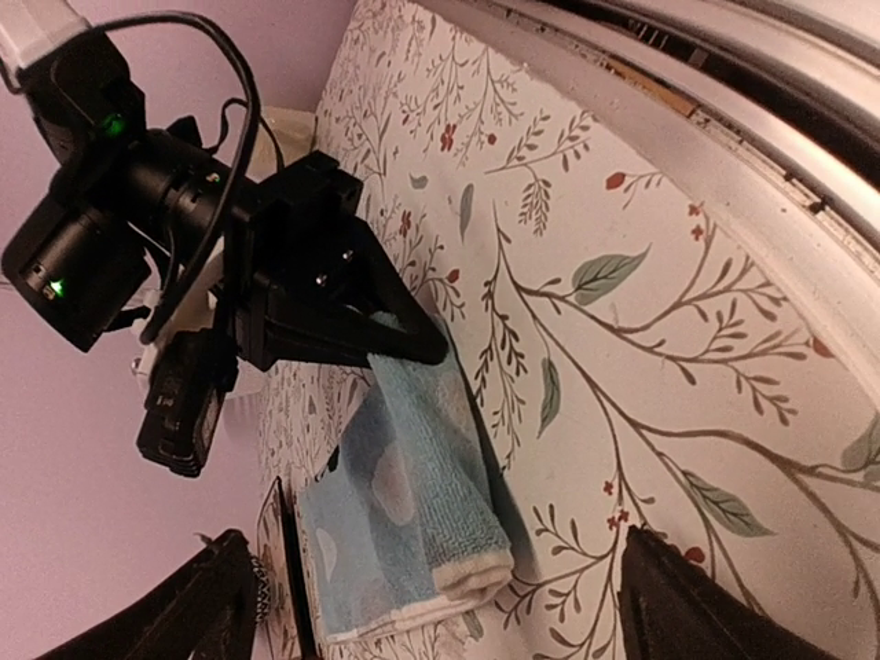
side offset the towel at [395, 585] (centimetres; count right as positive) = -2
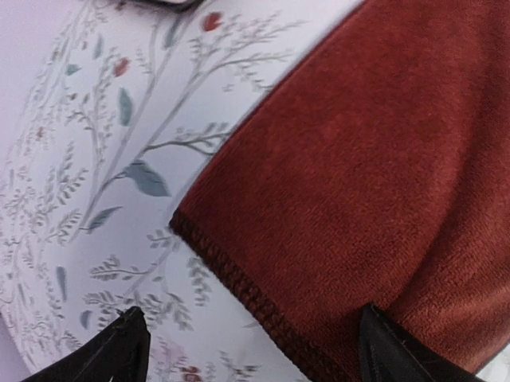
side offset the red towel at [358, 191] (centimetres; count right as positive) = 4
